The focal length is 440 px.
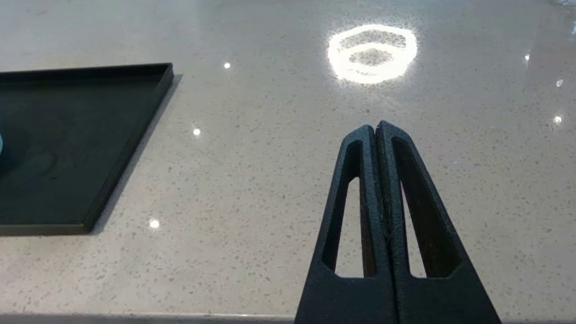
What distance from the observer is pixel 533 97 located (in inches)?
16.76

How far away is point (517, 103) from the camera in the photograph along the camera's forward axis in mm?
422

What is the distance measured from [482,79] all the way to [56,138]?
17.94 inches

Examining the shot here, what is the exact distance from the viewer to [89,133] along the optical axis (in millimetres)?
484

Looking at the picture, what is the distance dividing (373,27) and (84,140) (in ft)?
1.212

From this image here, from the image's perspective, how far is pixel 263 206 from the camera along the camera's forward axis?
0.375 meters

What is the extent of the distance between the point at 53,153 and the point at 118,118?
7.0 centimetres

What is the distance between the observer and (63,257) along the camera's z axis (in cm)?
36.5

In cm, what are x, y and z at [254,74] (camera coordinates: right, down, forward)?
(-4.0, -10.4, 53.2)

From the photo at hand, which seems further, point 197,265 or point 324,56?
point 324,56

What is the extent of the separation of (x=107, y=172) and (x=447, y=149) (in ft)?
1.035

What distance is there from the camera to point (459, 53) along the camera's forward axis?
1.655 ft

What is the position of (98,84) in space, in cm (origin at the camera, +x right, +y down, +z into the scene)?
(-22.5, -9.3, 55.4)

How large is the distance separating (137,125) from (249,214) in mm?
175

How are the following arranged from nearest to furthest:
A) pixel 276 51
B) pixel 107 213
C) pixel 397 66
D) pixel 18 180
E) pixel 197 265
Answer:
pixel 197 265 → pixel 107 213 → pixel 18 180 → pixel 397 66 → pixel 276 51

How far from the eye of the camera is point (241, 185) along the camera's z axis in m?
0.397

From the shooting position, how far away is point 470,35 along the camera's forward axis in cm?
53.0

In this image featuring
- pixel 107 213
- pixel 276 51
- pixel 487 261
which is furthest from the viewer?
pixel 276 51

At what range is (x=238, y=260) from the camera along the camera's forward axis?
0.337 metres

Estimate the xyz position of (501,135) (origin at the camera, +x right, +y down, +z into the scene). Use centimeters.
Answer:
(19.9, -2.4, 39.3)

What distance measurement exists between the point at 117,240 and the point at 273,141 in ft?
0.525

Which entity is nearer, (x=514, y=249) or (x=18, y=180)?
(x=514, y=249)
